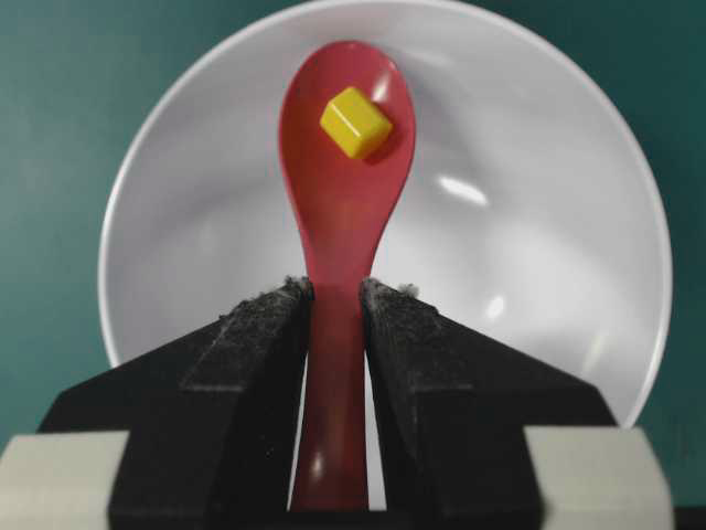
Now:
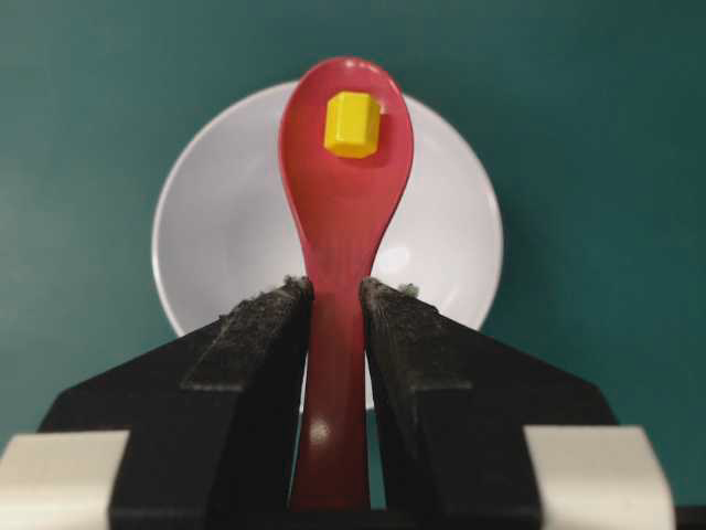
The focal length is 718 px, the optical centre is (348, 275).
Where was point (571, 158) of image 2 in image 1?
out of view
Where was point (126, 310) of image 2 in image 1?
[99, 339]
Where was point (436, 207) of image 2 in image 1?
[533, 183]
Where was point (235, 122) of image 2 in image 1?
[202, 85]
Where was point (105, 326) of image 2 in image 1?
[74, 362]
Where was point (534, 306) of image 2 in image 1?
[682, 317]
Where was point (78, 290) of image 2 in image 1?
[34, 313]
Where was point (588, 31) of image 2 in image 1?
out of view
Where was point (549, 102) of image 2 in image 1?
out of view
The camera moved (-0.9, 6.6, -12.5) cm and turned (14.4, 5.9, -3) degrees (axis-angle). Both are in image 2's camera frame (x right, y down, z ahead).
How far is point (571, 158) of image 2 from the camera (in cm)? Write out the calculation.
In image 1: out of view, so can't triangulate
Estimated depth ~ 39.0 cm
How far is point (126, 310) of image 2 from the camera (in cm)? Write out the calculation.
In image 1: (99, 339)
Lens distortion: small
Without the rotation = (99, 339) rotated by (-14.4, -5.9, 3) degrees = (-13, 520)
Disparity in y = 520 - 310 = 210 px
Pixels from centre = 520 - 275 = 245 px
Depth = (focal length * move down - pixels from centre * move ahead) / disparity = (718 * 6.6 - 245 * (-12.5)) / 210 = (4738.8 - (-3062.5)) / 210 = 7801.3 / 210 = 37.1 cm
